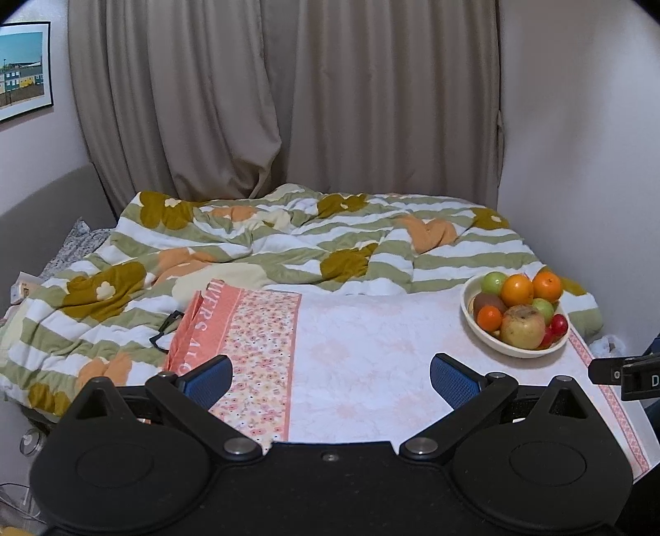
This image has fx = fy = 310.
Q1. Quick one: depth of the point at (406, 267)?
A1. 89.0 cm

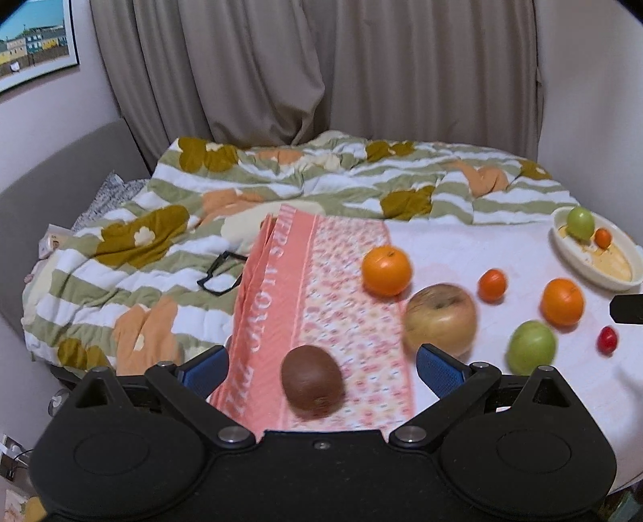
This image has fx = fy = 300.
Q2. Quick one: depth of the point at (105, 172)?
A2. 106.7 cm

